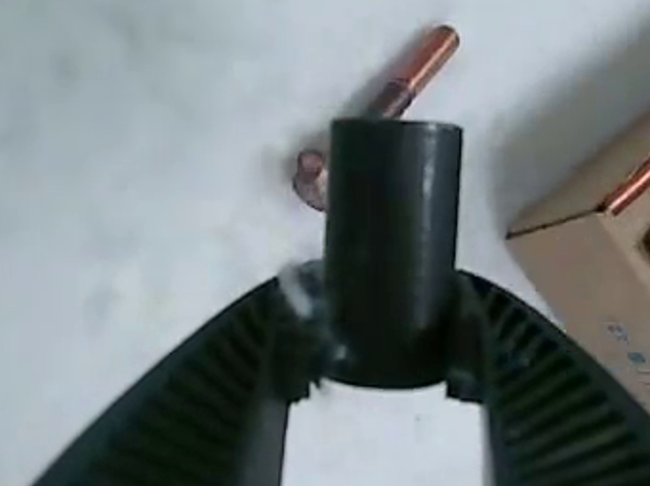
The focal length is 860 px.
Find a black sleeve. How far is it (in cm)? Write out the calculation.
Location: (389, 225)
Opposite edges: (384, 387), (396, 119)
Size in pixels = √((396 - 384)² + (387 - 119)²) = 268 px
Real size ≈ 3.8 cm
Depth = focal length × real size / size in pixels = 860 × 3.8 / 268 = 12.2 cm
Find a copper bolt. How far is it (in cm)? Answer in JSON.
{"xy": [389, 94], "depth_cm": 25.4}
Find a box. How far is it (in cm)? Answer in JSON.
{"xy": [643, 283], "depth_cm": 21.7}
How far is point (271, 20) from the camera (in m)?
0.255
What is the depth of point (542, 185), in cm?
27.1
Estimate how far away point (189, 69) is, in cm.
24.3
